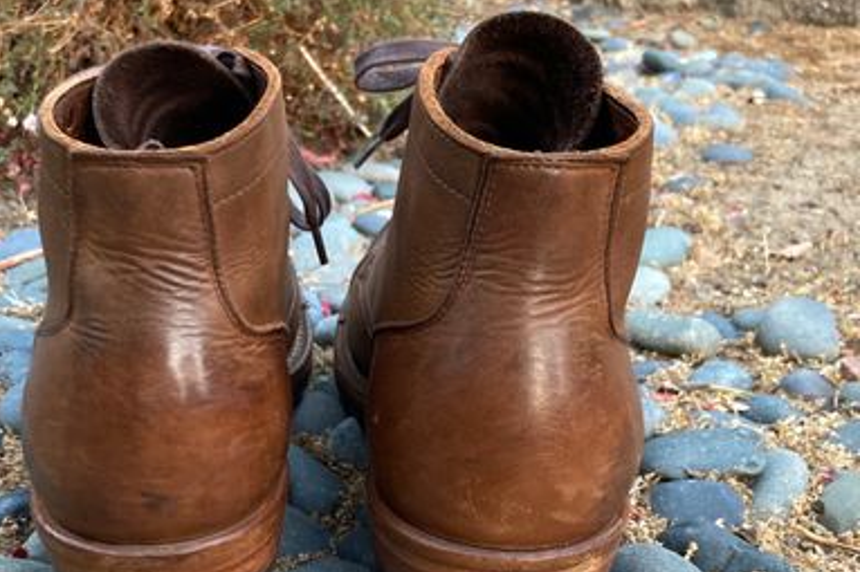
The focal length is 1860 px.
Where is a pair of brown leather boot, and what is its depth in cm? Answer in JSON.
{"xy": [412, 328], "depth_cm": 53.3}
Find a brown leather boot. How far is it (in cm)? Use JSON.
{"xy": [499, 328], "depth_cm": 51.3}
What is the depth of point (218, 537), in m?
0.524
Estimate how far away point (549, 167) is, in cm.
49.2
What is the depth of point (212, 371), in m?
0.515
